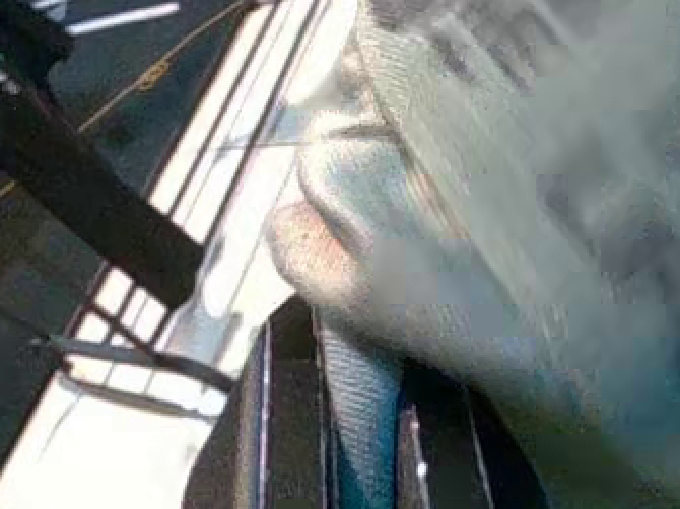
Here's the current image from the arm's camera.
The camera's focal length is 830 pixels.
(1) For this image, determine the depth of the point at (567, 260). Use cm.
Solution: approx. 7.7 centimeters
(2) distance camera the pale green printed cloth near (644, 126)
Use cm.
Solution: approx. 7.2 centimeters
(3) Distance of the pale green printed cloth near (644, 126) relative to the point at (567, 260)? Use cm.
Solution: approx. 1.4 centimeters
